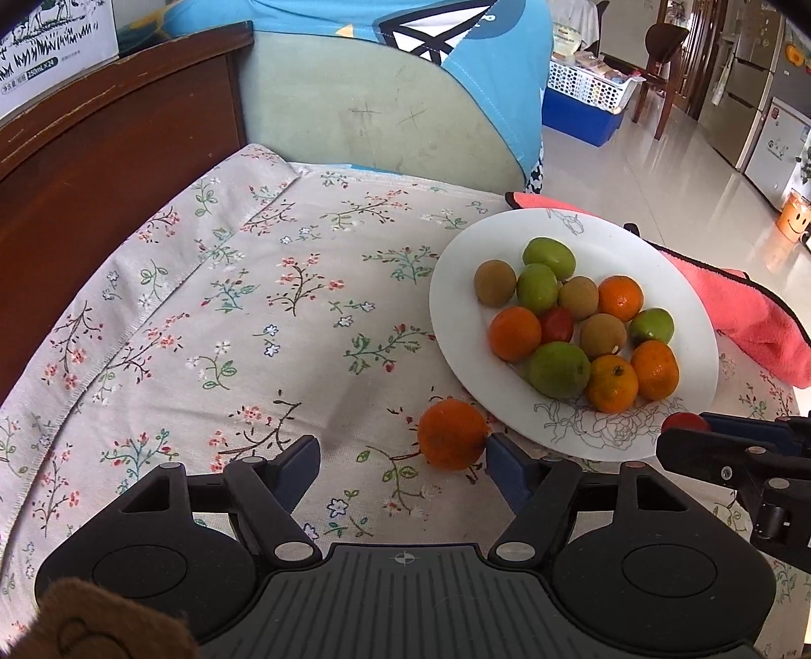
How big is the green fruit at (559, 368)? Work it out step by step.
Real size ≈ 3.0 cm
Edges: (559, 341), (559, 399)
Size in pixels = 399 − 341 = 58 px
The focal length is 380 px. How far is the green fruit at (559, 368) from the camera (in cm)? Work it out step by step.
Depth = focal length × real size ÷ size in pixels = 380 × 3.0 ÷ 58 = 19.7 cm
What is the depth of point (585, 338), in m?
0.203
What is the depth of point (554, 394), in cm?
18.8
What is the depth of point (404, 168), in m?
0.367
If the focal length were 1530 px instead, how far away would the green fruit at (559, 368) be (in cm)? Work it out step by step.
Depth = focal length × real size ÷ size in pixels = 1530 × 3.0 ÷ 58 = 79.1 cm
